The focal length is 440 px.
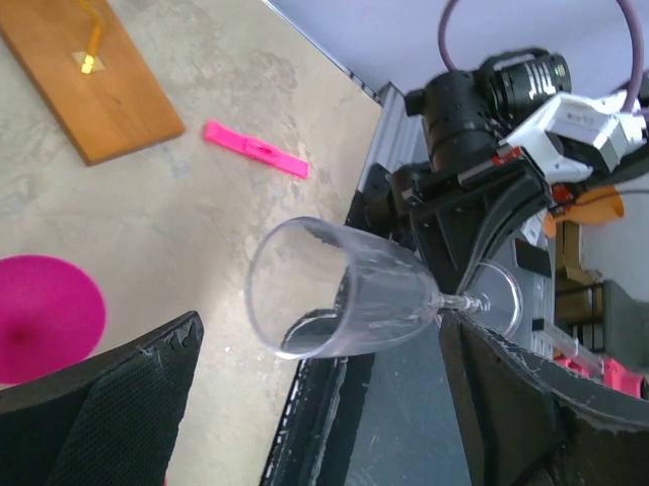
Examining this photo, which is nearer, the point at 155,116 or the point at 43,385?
the point at 43,385

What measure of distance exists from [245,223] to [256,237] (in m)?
0.023

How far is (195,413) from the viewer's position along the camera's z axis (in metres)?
0.482

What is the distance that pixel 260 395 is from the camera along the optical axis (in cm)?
53.0

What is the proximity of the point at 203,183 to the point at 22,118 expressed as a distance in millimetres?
192

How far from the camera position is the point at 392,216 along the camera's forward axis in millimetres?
646

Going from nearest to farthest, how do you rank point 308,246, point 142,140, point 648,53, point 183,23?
1. point 308,246
2. point 142,140
3. point 183,23
4. point 648,53

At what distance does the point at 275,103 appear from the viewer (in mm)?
669

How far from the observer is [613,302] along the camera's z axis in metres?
2.102

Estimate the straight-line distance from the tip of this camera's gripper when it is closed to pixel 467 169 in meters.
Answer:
0.217

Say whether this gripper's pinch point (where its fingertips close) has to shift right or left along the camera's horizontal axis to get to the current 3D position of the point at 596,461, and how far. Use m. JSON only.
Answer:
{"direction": "right", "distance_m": 0.040}

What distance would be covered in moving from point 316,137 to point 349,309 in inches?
22.89

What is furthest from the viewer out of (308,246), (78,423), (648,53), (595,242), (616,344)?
(595,242)

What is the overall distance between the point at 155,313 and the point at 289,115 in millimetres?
359

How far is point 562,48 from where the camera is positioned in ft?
2.214

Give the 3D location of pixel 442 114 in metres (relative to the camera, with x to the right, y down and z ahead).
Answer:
(0.100, -0.108, 0.363)

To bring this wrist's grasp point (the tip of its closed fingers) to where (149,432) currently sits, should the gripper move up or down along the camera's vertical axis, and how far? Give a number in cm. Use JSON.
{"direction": "down", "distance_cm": 2.2}

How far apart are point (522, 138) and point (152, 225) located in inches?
15.79

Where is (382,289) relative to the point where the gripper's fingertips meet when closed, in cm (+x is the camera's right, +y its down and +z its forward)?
(2.1, -0.8, 2.1)

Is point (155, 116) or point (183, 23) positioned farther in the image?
point (183, 23)

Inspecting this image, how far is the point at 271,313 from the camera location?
0.170 meters

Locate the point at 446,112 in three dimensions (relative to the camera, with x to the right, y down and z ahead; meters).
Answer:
(0.103, -0.109, 0.360)

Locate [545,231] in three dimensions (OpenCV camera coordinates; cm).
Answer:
(54.6, -2.9, 104.2)

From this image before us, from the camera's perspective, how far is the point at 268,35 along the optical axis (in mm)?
699

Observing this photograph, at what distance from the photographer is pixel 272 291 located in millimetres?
172

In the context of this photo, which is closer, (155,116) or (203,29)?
(155,116)

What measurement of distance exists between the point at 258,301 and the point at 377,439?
0.503 meters
